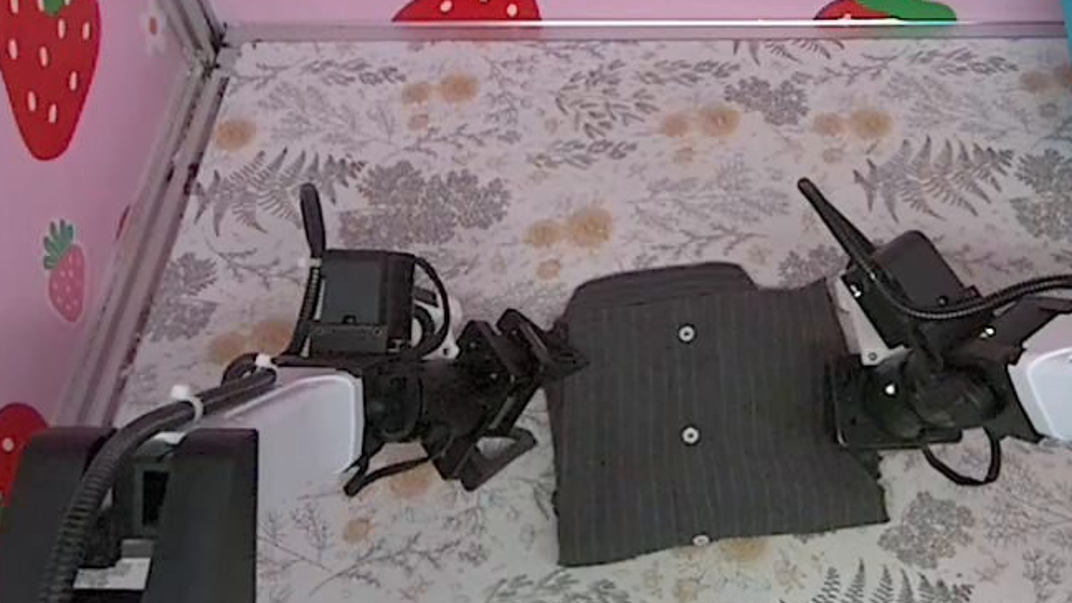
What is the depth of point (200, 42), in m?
1.245
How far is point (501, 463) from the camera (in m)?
0.919
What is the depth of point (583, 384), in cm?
94.2
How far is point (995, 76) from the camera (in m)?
1.203
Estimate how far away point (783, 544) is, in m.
0.902
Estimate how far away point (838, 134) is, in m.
1.155
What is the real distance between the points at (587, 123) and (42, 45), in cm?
46.6
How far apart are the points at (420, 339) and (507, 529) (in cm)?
16.7
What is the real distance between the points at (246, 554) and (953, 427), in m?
0.405
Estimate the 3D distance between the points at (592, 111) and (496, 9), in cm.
17.7
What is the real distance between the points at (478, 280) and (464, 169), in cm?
12.6
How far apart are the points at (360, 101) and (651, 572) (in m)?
0.552
